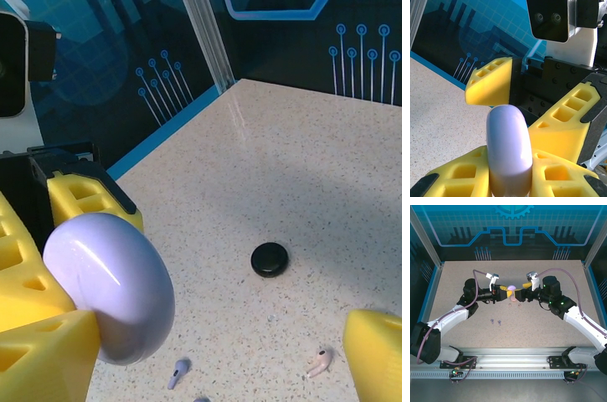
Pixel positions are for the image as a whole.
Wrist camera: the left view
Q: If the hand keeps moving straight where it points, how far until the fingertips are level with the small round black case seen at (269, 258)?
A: Something like 27.7 centimetres.
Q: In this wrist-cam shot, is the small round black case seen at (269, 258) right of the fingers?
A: yes
